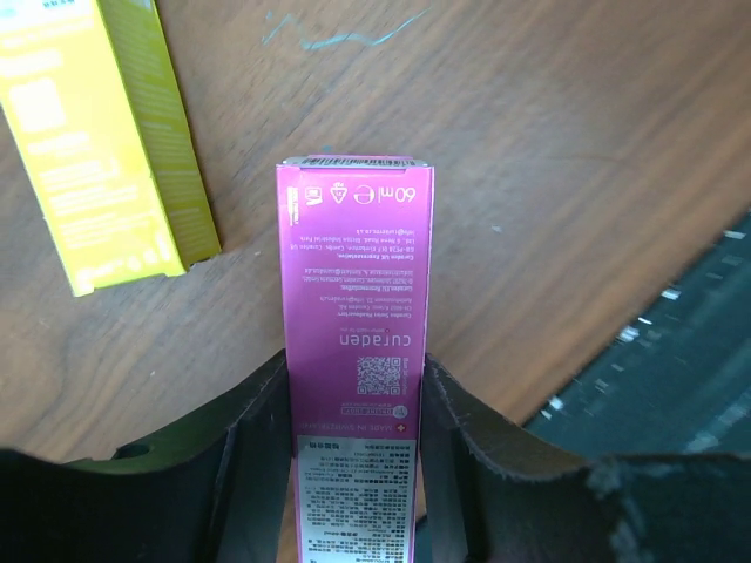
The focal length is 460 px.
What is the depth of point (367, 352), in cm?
12.1
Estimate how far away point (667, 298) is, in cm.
18.9
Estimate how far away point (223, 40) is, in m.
0.156
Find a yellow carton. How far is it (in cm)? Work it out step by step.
Position in the image: (89, 94)
Endpoints: (21, 155), (183, 112)
Size in pixels = √((183 - 21)² + (155 - 112)²) = 168 px
Physical size ≈ 4.8 cm
Depth = focal length · physical size / size in pixels = 460 · 4.8 / 168 = 13.1 cm
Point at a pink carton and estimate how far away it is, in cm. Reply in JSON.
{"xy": [356, 214], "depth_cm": 11.0}
